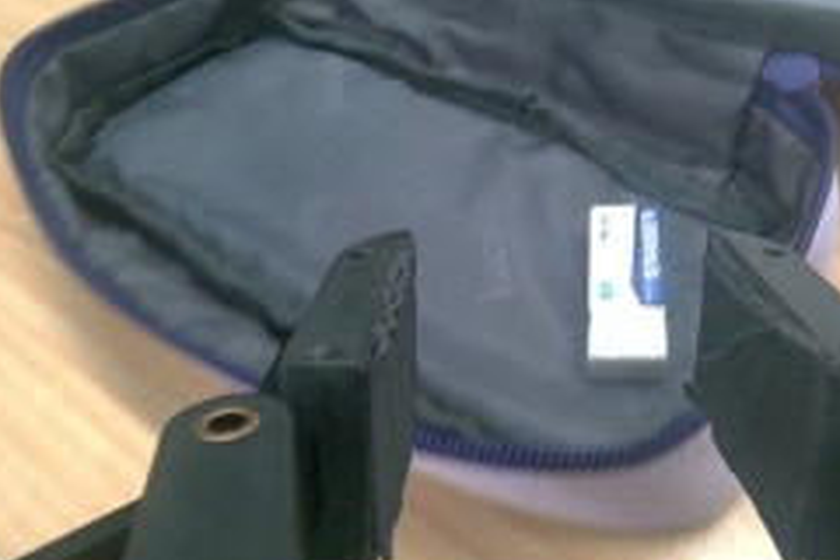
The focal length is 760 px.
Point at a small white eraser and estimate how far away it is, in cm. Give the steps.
Position in the image: (628, 292)
Edge pixels: (589, 292), (663, 292)
Apparent size = 663 − 589 = 74 px
Physical size ≈ 1.6 cm
Distance = focal length × physical size ÷ apparent size = 760 × 1.6 ÷ 74 = 16.4 cm
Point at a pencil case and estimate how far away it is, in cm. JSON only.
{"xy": [544, 50], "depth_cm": 22.9}
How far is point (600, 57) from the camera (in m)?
0.217
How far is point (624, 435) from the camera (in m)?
0.158
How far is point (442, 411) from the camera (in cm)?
16.3
